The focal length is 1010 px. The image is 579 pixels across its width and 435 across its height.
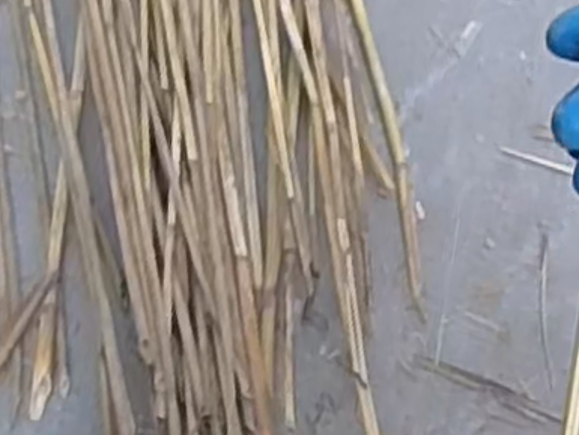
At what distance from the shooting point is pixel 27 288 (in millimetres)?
925

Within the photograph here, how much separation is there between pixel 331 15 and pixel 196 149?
0.188m

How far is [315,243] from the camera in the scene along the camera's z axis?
93.6 centimetres

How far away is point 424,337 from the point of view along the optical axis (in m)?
0.921

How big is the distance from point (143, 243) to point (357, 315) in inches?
7.71

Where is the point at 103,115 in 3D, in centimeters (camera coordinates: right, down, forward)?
(-16.9, -9.2, 93.7)

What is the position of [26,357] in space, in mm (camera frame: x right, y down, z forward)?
(-234, 125, 905)

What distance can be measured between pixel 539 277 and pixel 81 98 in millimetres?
454

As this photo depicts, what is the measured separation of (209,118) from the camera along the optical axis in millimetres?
951

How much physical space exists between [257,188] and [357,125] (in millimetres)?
111

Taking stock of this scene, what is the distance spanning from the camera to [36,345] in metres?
0.906

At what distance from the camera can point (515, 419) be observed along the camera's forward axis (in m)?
0.889

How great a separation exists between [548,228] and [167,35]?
399 millimetres

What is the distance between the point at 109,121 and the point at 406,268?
0.304 metres

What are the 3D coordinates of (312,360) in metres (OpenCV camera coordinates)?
(0.020, 0.129, 0.910)

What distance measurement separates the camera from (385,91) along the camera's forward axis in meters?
0.993

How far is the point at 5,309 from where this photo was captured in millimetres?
928

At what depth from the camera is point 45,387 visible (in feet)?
2.949
